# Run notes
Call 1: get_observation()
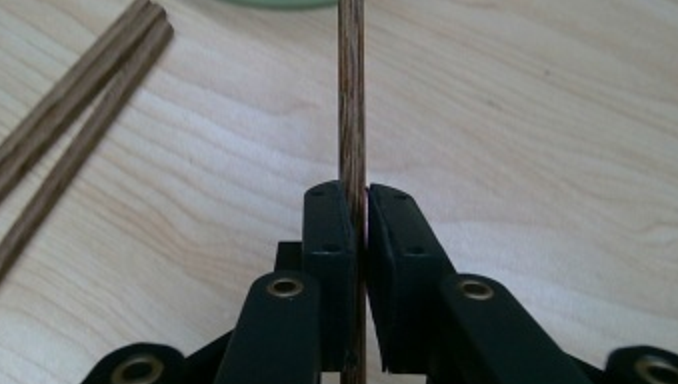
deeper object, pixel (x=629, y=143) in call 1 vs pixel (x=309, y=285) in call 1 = pixel (x=629, y=143) in call 1
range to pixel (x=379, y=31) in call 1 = 20.4 cm
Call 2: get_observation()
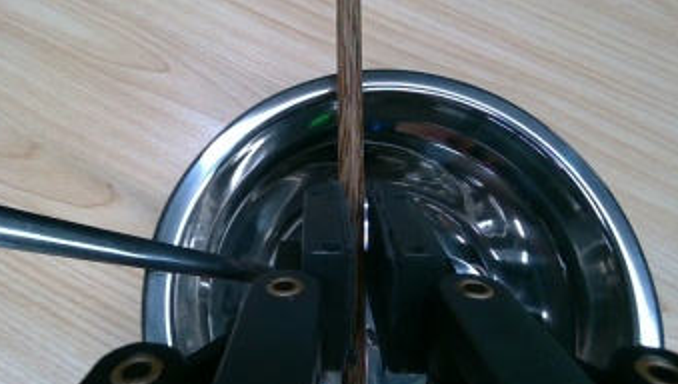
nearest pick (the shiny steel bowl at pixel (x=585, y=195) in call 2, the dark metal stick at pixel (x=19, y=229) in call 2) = the dark metal stick
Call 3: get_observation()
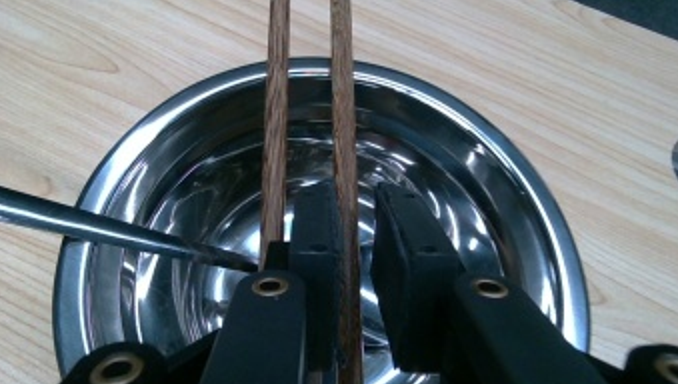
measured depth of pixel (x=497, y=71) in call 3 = 22.8 cm
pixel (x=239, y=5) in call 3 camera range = 22.9 cm
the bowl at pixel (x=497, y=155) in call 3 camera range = 13.7 cm
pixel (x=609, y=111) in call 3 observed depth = 22.4 cm
